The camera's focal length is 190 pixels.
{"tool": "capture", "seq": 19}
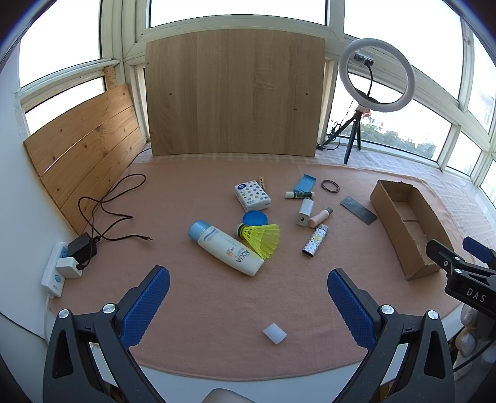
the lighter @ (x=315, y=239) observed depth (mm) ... 348
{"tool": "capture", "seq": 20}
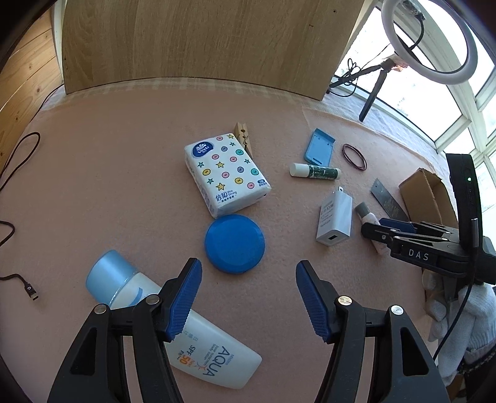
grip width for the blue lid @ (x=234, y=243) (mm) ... 51
